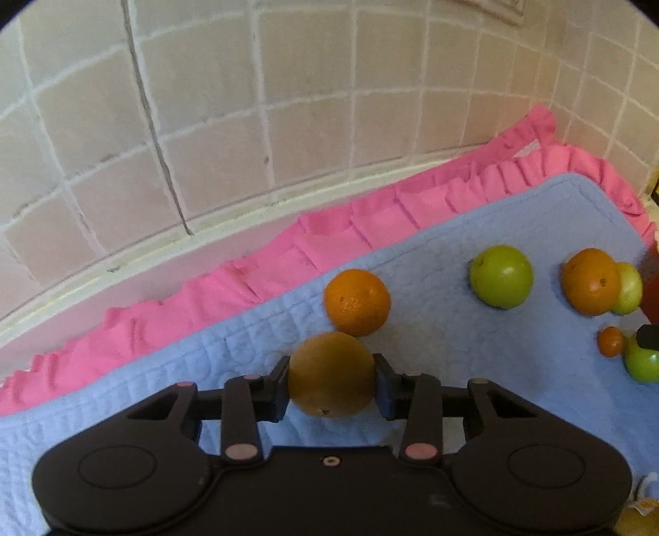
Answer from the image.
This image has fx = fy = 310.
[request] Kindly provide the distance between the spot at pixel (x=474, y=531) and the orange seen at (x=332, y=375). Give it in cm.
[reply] 9.0 cm
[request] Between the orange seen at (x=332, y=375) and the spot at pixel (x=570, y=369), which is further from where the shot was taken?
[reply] the spot at pixel (x=570, y=369)
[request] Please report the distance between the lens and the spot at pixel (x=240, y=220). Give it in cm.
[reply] 23.8 cm
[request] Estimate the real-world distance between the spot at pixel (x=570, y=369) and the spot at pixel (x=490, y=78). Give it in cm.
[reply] 30.2 cm
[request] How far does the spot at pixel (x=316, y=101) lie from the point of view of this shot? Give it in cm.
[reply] 20.1 cm
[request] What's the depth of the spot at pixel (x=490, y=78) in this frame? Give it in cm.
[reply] 25.0 cm
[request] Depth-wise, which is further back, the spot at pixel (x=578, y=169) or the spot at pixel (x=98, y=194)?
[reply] the spot at pixel (x=578, y=169)
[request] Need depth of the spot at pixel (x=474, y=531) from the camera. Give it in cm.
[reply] 3.5 cm
